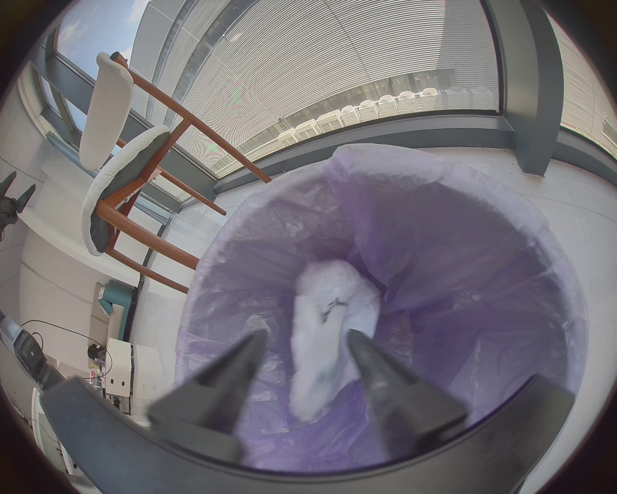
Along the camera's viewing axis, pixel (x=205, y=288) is 4.8 inches out.
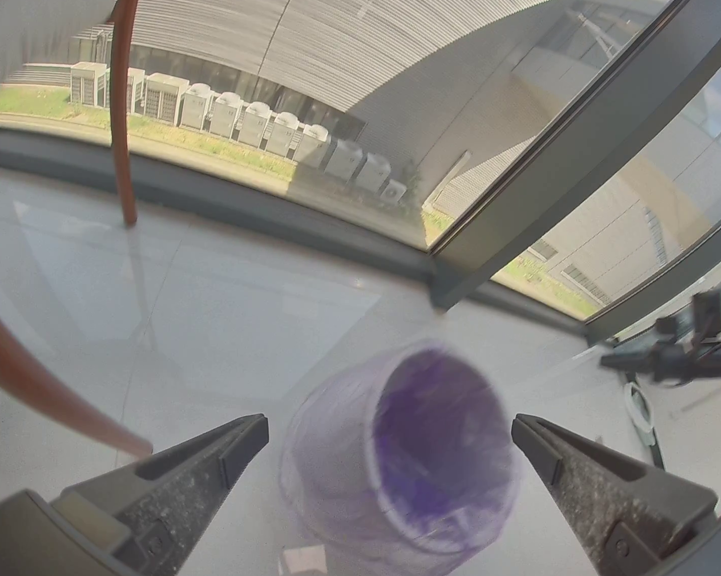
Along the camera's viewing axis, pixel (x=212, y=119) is 17.4 inches out.
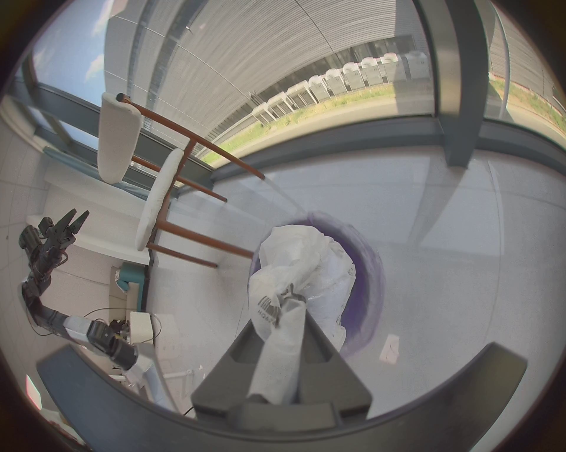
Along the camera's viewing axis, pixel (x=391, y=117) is 14.2 inches out.
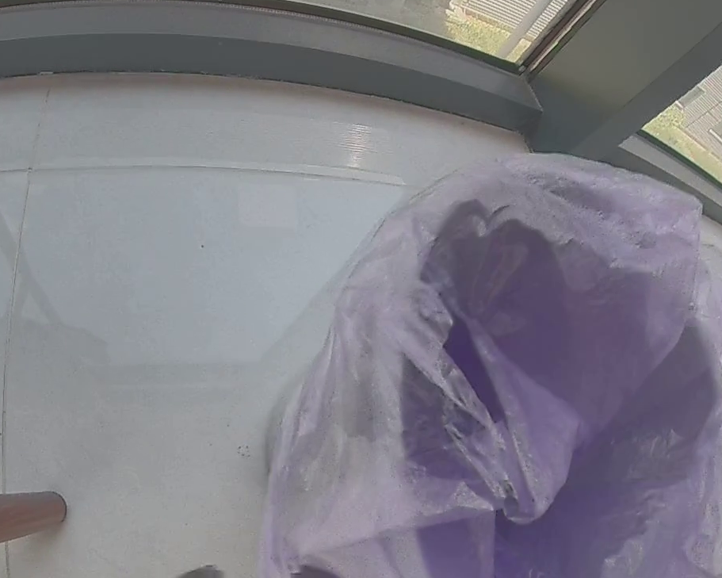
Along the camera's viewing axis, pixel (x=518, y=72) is 24.2 inches out.
